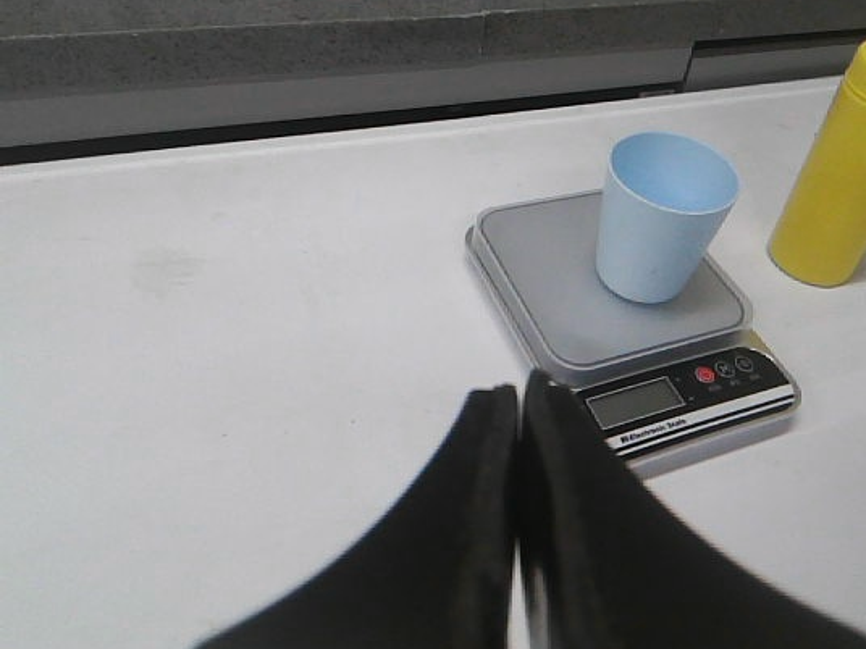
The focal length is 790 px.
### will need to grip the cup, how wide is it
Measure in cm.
6.6 cm

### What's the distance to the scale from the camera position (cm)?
47.7 cm

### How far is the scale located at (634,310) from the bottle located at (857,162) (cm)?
17.4 cm

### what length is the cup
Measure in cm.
10.2 cm

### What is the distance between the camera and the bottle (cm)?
50.5 cm

